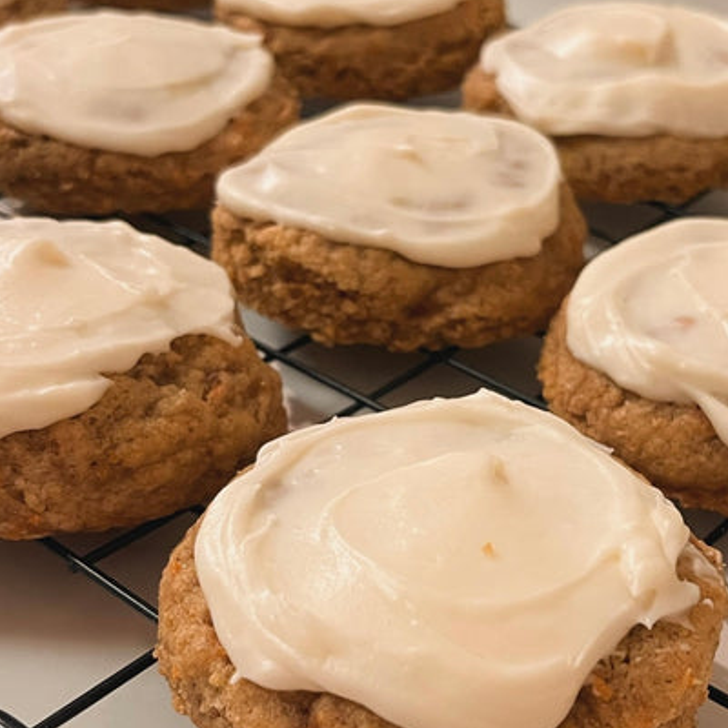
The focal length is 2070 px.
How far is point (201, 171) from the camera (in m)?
0.394
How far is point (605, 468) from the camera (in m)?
0.298
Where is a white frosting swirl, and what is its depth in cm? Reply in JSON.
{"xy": [439, 566], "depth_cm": 27.8}
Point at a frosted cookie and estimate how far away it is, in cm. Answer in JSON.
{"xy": [401, 230], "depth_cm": 35.4}
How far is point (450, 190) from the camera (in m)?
0.363
